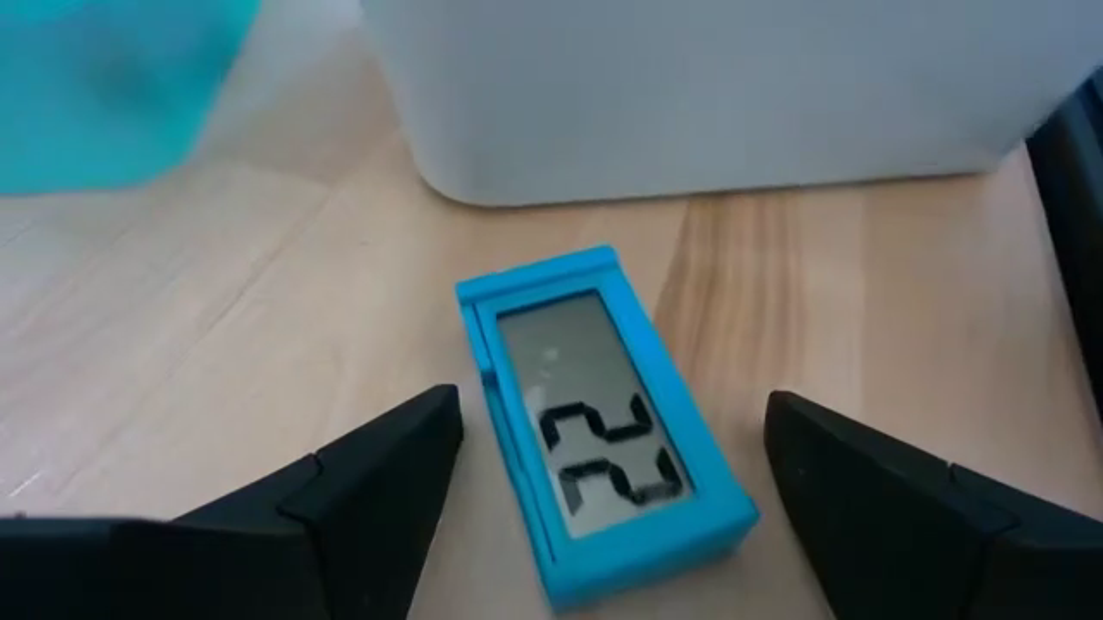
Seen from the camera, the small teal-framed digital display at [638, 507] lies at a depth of 9 centimeters.
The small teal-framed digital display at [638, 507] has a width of 3 centimeters.
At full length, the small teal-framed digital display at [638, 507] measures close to 6 centimeters.
